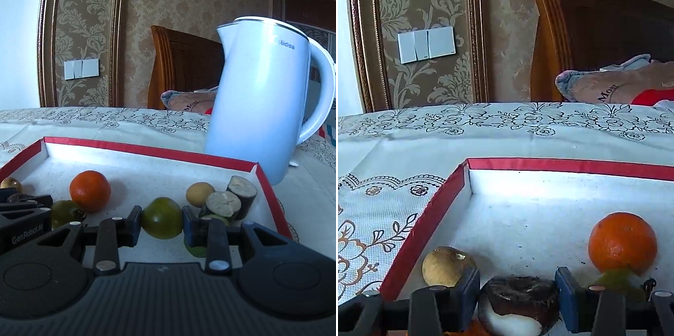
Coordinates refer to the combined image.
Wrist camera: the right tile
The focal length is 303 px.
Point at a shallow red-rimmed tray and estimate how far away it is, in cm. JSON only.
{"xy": [601, 166], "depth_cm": 24.4}
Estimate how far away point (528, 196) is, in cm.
25.8
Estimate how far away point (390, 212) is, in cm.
25.4
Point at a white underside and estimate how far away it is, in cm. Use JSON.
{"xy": [516, 327], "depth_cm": 12.4}
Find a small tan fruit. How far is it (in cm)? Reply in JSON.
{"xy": [446, 266], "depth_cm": 16.7}
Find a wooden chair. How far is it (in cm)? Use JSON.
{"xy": [601, 34], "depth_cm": 111.9}
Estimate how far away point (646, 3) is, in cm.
134.2
